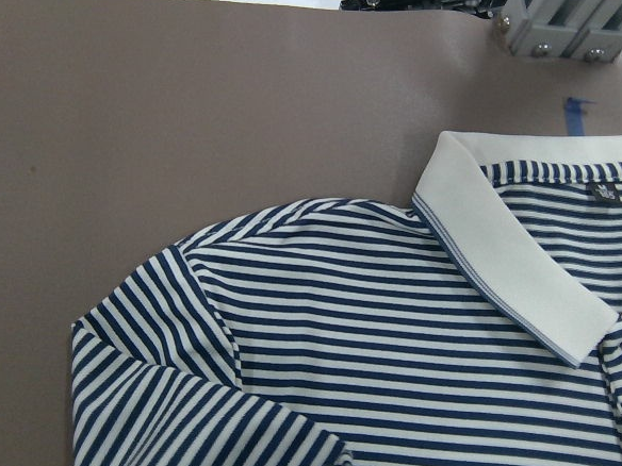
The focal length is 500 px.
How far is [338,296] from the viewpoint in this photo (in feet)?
0.734

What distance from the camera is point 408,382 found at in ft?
0.691

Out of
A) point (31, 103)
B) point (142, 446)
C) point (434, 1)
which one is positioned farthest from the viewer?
point (434, 1)

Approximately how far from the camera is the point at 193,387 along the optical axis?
0.634 feet

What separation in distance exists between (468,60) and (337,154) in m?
0.104

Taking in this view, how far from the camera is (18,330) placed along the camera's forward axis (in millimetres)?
205

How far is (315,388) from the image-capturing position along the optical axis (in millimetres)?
206

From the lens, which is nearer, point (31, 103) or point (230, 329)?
point (230, 329)

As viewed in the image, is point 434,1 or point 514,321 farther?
point 434,1

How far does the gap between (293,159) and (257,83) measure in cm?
5.0

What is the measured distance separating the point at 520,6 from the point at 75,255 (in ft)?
0.864

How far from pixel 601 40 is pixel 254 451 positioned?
0.915ft

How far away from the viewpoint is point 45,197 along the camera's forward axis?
0.750ft

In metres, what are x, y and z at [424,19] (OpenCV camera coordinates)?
(0.068, -0.128, 0.295)

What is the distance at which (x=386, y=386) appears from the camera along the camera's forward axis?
8.24 inches

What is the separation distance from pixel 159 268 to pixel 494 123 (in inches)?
7.59

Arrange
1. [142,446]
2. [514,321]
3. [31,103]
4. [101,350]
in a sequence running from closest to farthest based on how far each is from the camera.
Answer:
[142,446]
[101,350]
[514,321]
[31,103]

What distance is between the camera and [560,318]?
0.222 m

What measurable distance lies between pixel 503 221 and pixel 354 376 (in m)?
0.103

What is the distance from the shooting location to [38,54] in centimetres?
25.9

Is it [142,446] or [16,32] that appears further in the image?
[16,32]

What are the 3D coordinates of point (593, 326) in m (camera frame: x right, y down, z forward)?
(0.127, 0.042, 0.222)

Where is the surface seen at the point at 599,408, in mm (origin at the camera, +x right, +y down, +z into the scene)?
(124, 76, 213)
